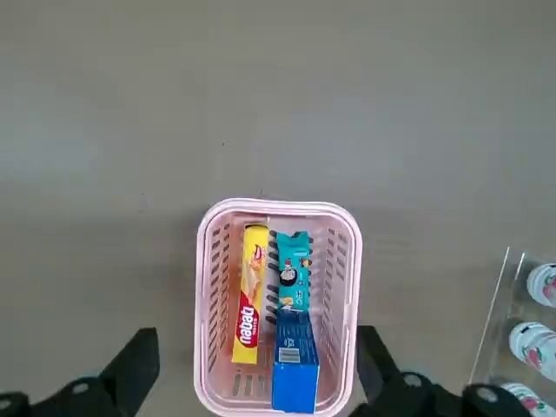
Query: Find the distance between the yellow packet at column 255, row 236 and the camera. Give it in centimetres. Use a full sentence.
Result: From the lens, the yellow packet at column 255, row 236 is about 46.0 centimeters away.
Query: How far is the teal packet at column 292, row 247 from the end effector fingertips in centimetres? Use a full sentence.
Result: The teal packet at column 292, row 247 lies roughly 37.1 centimeters from the fingertips.
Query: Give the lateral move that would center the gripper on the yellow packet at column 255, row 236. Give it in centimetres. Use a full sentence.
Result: Relative to the jaws, the side-to-side position of the yellow packet at column 255, row 236 is 2.5 centimeters left.
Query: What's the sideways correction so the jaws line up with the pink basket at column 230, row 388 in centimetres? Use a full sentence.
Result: The left-right offset of the pink basket at column 230, row 388 with respect to the end effector is 5.9 centimeters left.
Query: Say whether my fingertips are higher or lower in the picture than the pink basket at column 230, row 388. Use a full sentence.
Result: The fingertips are higher in the picture.
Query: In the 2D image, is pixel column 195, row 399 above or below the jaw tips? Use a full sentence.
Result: In the 2D image, pixel column 195, row 399 is below the jaw tips.
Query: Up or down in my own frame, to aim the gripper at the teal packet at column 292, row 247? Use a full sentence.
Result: To aim directly at the teal packet at column 292, row 247, the end effector must shift, in its own frame, down.
